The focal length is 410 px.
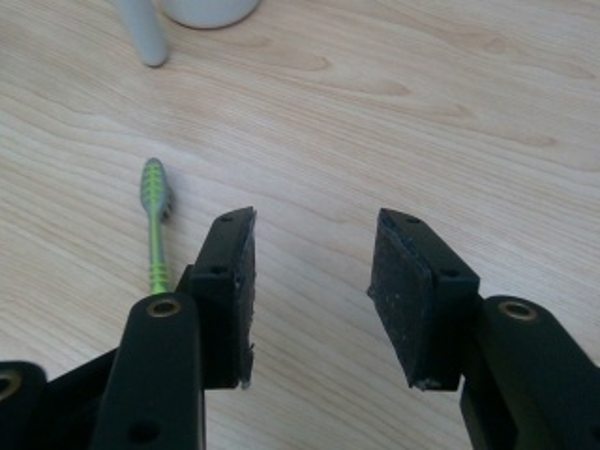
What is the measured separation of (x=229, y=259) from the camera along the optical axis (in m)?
0.081

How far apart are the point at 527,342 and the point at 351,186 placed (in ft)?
0.507

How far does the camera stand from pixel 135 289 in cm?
18.7

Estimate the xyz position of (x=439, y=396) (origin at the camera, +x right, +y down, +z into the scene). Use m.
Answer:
(0.059, 0.073, 0.175)

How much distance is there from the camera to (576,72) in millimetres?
254

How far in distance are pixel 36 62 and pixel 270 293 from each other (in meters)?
0.208

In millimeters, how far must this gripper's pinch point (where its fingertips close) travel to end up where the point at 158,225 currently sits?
98

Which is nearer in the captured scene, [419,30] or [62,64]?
[62,64]

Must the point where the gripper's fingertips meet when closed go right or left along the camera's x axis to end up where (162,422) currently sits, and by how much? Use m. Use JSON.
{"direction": "left", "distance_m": 0.019}

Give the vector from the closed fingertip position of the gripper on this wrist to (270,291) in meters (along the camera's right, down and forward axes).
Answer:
(-0.016, 0.023, 0.078)

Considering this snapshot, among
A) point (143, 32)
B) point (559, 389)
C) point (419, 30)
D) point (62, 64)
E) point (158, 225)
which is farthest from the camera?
point (419, 30)

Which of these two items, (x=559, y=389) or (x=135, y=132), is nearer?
(x=559, y=389)

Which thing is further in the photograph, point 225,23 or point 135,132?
point 225,23

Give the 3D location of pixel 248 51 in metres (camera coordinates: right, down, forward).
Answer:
(-0.032, -0.108, 0.252)

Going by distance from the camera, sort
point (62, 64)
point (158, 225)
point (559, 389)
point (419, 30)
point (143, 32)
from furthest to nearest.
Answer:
point (419, 30) > point (62, 64) > point (143, 32) > point (158, 225) > point (559, 389)

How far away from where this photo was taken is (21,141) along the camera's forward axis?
218mm

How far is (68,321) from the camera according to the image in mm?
179

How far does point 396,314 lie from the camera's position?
9.2 cm

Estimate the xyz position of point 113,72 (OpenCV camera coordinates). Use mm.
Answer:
(-114, -94, 241)

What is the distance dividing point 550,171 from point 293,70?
0.504ft

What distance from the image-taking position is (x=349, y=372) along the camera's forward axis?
0.177 m

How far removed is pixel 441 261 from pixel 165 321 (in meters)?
0.053

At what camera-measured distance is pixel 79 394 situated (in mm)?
62

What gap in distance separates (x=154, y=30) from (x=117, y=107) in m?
0.048

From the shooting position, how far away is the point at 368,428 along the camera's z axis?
0.554 ft

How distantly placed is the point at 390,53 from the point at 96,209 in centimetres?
19.5

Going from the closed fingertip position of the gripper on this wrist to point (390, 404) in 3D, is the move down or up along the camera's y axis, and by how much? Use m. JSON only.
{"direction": "down", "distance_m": 0.067}
